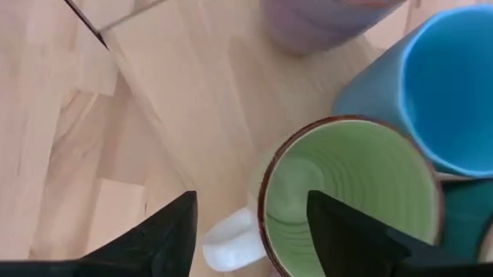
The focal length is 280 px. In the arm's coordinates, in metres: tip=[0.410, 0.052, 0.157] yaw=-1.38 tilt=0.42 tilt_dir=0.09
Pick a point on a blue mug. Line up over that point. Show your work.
Blue mug: at (432, 89)
Spot straight below the gripper: (234, 184)
Error right in the image ≈ 0.146 m
Error up in the image ≈ 0.073 m
Image right, in the arm's axes = (cos(yaw), sin(yaw)) = (cos(-1.38), sin(-1.38)) = (0.190, -0.982)
Image up, in the arm's axes = (-sin(yaw), cos(yaw)) = (0.982, 0.190)
Move = error right × image right + error up × image up = 0.146 × (0.190, -0.982) + 0.073 × (0.982, 0.190) = (0.099, -0.130) m
Goal = tip + move = (0.410, 0.052) + (0.099, -0.130) = (0.509, -0.078) m
Distance to move = √(0.099² + (-0.130)²) = 0.163 m
Already lined up (within 0.02 m)? 0.163 ≥ 0.02, so no
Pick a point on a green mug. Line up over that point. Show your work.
Green mug: at (385, 167)
Spot straight below the gripper: (234, 184)
Error right in the image ≈ 0.076 m
Error up in the image ≈ 0.014 m
Image right, in the arm's axes = (cos(yaw), sin(yaw)) = (cos(-1.38), sin(-1.38)) = (0.190, -0.982)
Image up, in the arm's axes = (-sin(yaw), cos(yaw)) = (0.982, 0.190)
Move = error right × image right + error up × image up = 0.076 × (0.190, -0.982) + 0.014 × (0.982, 0.190) = (0.028, -0.072) m
Goal = tip + move = (0.410, 0.052) + (0.028, -0.072) = (0.438, -0.020) m
Distance to move = √(0.028² + (-0.072)²) = 0.077 m
Already lined up (within 0.02 m)? 0.077 ≥ 0.02, so no
